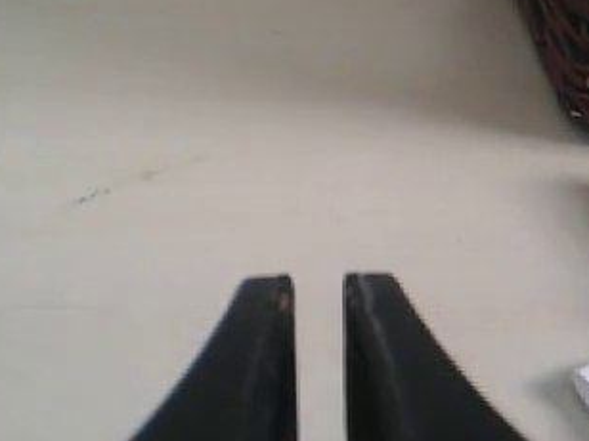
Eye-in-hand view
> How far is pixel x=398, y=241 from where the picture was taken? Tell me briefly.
36.1 cm from the camera.
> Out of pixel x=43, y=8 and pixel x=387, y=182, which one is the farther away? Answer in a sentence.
Pixel x=43, y=8 is more distant.
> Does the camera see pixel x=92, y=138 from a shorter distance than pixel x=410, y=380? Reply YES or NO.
NO
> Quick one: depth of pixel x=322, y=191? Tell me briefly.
Looks like 38.1 cm.
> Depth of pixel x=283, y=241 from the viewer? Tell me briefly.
Estimated at 35.7 cm.
